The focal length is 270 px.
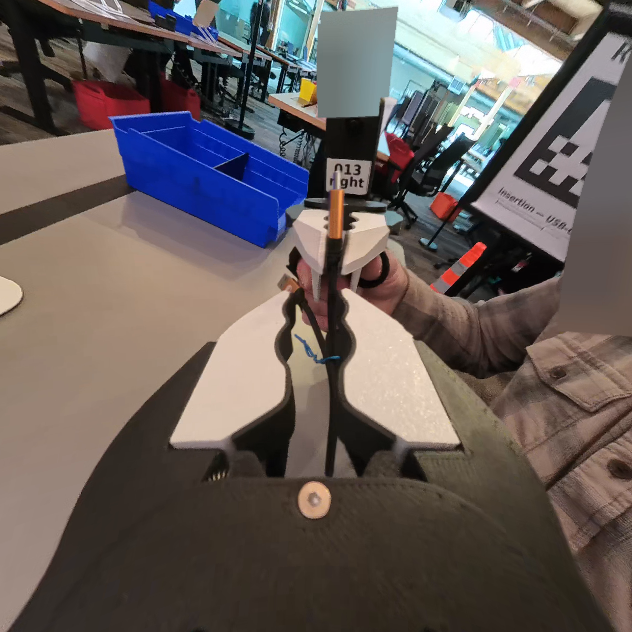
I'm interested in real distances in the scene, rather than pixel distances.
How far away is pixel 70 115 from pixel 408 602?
3.273 m

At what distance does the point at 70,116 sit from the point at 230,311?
9.679ft

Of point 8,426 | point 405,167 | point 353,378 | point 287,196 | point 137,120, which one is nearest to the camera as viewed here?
point 353,378

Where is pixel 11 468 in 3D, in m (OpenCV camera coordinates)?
(-0.218, 0.110, 0.190)

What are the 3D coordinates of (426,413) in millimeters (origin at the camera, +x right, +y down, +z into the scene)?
(29, 25, 69)

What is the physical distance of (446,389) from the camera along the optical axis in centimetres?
7.5

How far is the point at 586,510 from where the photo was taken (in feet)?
0.600

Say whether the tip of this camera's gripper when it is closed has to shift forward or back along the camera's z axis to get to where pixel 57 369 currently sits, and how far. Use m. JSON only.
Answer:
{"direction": "forward", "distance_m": 0.100}

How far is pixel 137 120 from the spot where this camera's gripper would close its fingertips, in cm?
52.7

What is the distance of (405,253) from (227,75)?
3.348 m

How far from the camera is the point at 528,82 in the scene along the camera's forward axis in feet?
16.192

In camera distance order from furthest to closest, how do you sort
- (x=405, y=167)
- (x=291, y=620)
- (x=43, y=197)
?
1. (x=405, y=167)
2. (x=43, y=197)
3. (x=291, y=620)

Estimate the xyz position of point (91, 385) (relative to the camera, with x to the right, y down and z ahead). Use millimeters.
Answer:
(-206, 64, 244)

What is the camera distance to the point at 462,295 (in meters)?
2.094

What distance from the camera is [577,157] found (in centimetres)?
44.9

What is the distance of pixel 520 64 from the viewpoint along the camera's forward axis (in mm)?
4914

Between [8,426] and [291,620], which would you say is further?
[8,426]

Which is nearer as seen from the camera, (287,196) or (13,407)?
(13,407)

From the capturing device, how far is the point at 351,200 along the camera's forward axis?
236 millimetres

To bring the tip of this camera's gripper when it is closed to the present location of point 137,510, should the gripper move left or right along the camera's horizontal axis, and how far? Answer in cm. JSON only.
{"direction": "left", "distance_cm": 3.4}

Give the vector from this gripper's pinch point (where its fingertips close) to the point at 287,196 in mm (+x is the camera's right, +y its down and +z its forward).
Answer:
(-65, -267, 472)

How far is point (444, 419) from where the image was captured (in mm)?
67

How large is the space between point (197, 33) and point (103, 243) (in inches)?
145.07

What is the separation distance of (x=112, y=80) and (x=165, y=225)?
11.384 feet

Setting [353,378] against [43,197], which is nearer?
[353,378]

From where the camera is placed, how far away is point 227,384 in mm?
77

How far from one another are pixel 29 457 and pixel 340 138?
345 millimetres
